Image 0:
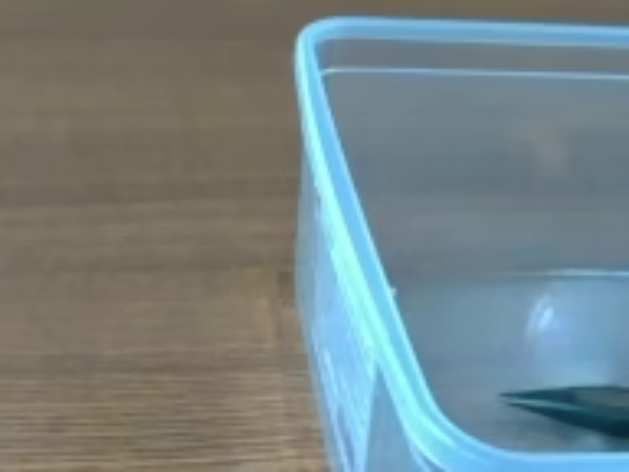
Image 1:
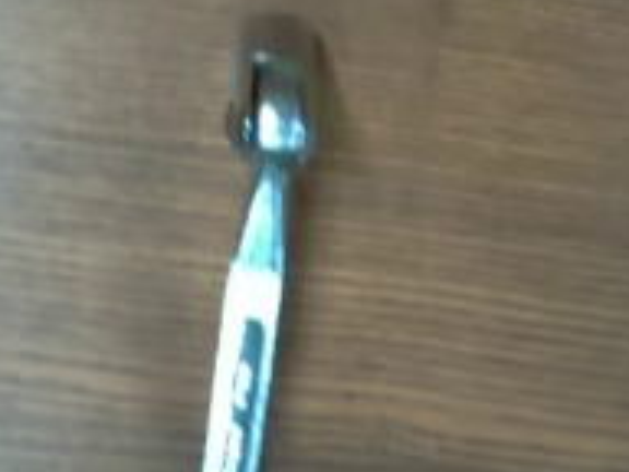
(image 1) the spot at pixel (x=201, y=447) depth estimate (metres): 0.22
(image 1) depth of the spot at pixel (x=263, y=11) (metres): 0.21
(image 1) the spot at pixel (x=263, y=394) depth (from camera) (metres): 0.21
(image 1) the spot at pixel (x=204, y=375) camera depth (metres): 0.22
